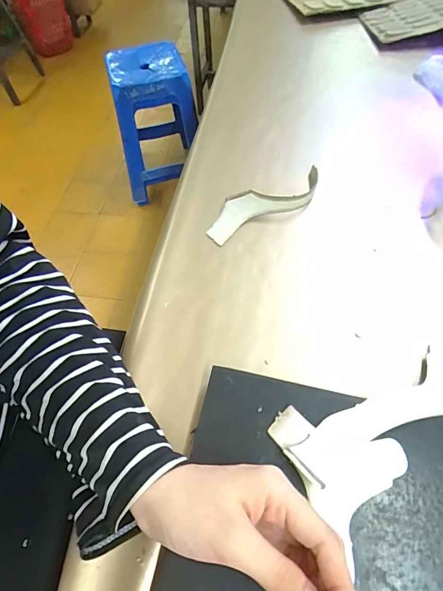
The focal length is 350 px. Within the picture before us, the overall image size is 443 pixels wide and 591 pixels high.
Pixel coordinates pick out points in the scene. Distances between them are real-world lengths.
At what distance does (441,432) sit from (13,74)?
2413mm

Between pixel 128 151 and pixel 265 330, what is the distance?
1.117 m

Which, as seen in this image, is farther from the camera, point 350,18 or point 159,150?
point 159,150

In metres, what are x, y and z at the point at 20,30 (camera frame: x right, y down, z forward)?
(-0.975, -1.280, 1.713)

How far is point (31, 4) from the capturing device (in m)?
1.827

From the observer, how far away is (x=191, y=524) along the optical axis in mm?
195

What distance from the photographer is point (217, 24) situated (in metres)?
1.551

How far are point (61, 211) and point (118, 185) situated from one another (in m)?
0.291

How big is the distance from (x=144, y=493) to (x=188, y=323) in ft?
0.558

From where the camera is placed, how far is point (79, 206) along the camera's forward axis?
1432 mm

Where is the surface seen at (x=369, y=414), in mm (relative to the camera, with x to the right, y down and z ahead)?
(116, 93, 277)

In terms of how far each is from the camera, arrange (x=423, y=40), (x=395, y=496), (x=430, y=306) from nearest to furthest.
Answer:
1. (x=395, y=496)
2. (x=430, y=306)
3. (x=423, y=40)

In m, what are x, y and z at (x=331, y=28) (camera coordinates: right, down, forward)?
(0.189, -0.460, 0.611)

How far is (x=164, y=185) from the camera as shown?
141.3 centimetres

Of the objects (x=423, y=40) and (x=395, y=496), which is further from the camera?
(x=423, y=40)

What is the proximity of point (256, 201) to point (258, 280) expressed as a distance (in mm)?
103

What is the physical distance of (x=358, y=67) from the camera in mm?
576

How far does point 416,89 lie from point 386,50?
104 millimetres

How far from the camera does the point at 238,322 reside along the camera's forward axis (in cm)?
35.5

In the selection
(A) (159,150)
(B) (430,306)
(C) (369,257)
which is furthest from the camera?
(A) (159,150)

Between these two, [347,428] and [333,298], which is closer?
[347,428]

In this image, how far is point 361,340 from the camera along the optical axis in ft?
1.106

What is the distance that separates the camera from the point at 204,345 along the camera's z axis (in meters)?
0.343
